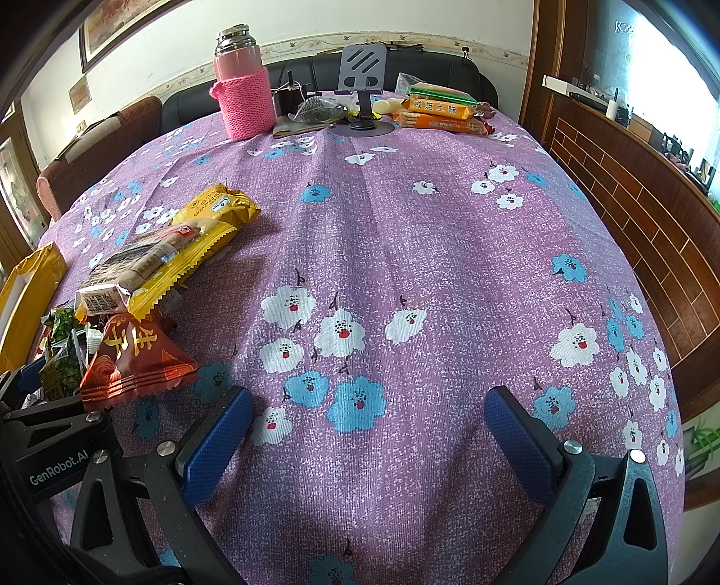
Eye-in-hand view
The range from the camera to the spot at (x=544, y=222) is 14.9 cm.
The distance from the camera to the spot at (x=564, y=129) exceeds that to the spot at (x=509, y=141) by 44.2 cm.
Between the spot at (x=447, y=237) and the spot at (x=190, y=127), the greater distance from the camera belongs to the spot at (x=190, y=127).
